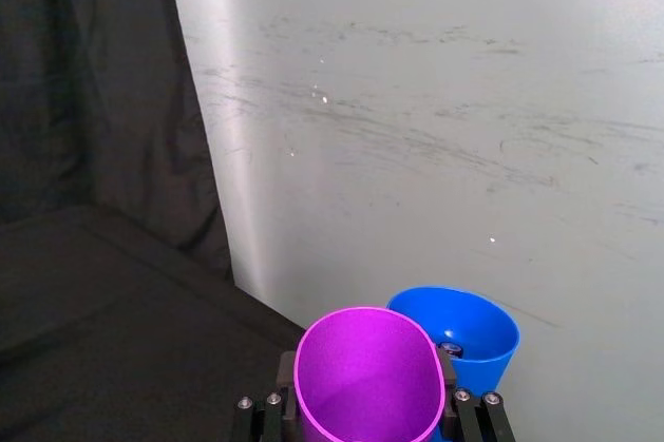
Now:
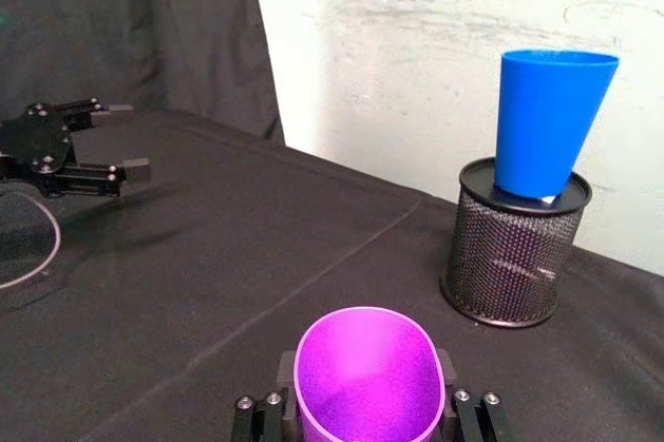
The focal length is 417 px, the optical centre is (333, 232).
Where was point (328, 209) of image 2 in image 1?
[228, 380]
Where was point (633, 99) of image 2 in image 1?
[573, 240]
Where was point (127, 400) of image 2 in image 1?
out of view
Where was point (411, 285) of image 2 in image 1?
out of view
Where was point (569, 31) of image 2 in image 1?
[506, 162]
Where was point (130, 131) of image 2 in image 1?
[39, 237]
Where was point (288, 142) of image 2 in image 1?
[236, 223]
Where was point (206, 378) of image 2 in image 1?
out of view
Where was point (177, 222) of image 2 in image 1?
[42, 403]
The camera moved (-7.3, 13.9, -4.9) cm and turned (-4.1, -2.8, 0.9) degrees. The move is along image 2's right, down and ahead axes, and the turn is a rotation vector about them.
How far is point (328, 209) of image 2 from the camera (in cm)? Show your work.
Match in image 1: (228, 380)
Lens distortion: small
Without the rotation = (228, 380) rotated by (4.1, 2.8, -0.9) degrees = (254, 347)
Parallax in y = 347 - 209 = 138 px
Pixels from centre = 347 - 232 = 115 px
Depth = (focal length * move down - pixels from centre * move ahead) / parallax = (417 * 13.9 - 115 * (-4.9)) / 138 = (5796.3 - (-563.5)) / 138 = 6359.8 / 138 = 46.1 cm
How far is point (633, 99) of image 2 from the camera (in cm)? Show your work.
Match in image 1: (573, 240)
Lens distortion: small
Without the rotation = (573, 240) rotated by (4.1, 2.8, -0.9) degrees = (601, 206)
Parallax in y = 206 - 99 = 107 px
Pixels from centre = 206 - 232 = -26 px
Depth = (focal length * move down - pixels from centre * move ahead) / parallax = (417 * 13.9 - (-26) * (-4.9)) / 107 = (5796.3 - 127.4) / 107 = 5668.9 / 107 = 53.0 cm
